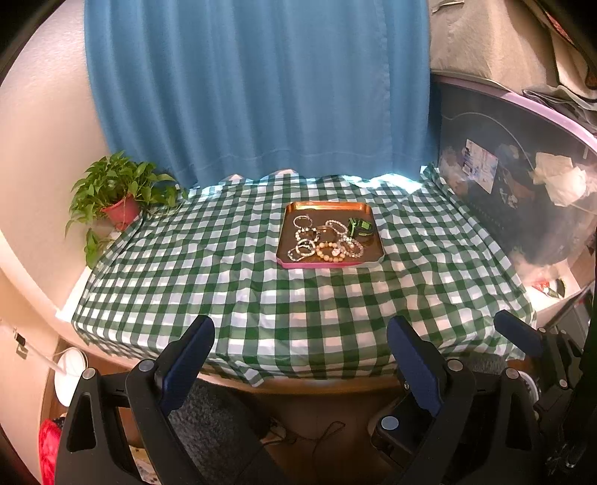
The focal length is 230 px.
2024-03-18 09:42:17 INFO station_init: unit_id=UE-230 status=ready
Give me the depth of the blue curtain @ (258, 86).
~59.7 cm.
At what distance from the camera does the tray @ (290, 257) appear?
~54.1 cm.
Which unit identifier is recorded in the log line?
UE-230
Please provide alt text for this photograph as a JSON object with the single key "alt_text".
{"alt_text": "A robot's-eye view of a checked cloth on a surface by a curtain, with a tray of bracelets and a potted plant on it."}
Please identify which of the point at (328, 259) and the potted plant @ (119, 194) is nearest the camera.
The point at (328, 259).
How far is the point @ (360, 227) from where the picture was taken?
~58.6 cm.
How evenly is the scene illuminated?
The illumination is uneven, with bright light at the lower edge of the curtain and darker areas beneath the table.
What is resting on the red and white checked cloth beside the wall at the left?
The checked cloth is in fact green and white, and a leafy plant in a reddish pot rests on it at the left.
